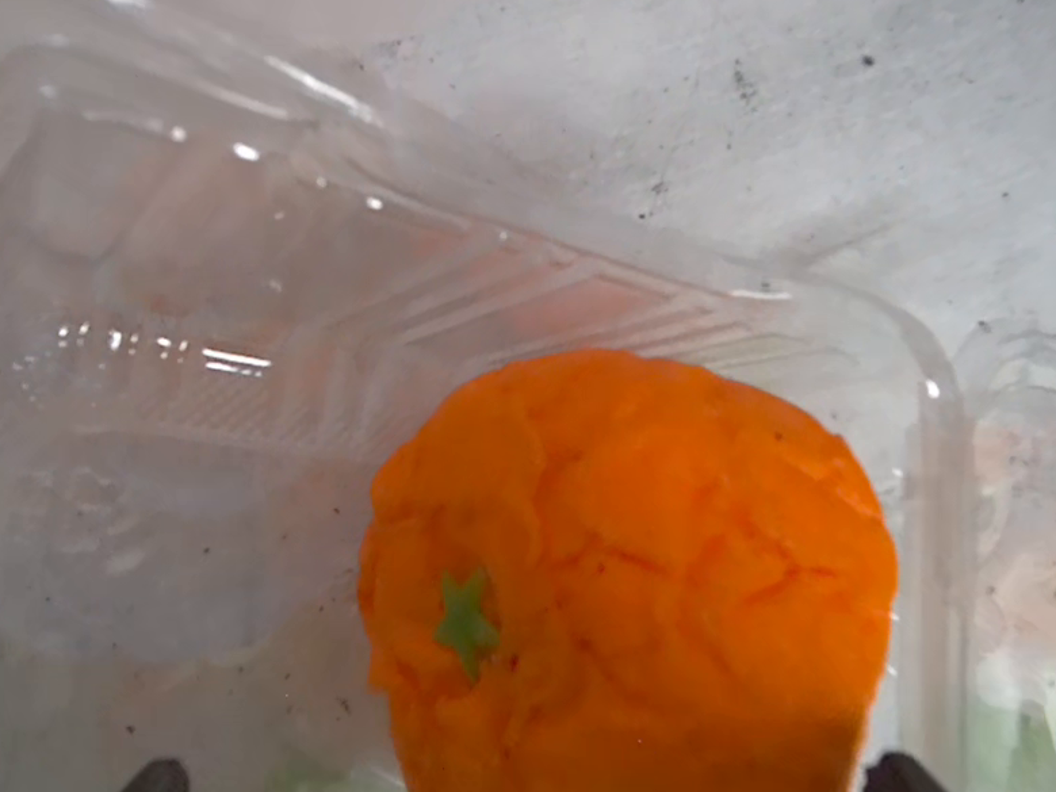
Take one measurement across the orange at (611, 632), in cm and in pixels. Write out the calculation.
Physical span ≈ 6.0 cm
Edge pixels: (357, 592), (883, 676)
Span in the image = √((883 - 357)² + (676 - 592)²) = 533 px
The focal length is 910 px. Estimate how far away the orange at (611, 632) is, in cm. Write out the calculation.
Depth = focal length × physical span / span in the image = 910 × 6.0 / 533 = 10.2 cm
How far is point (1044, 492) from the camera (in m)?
0.166
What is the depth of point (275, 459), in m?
0.141
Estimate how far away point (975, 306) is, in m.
0.169
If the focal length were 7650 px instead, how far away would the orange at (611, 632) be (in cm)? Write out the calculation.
Depth = focal length × physical span / span in the image = 7650 × 6.0 / 533 = 86.1 cm
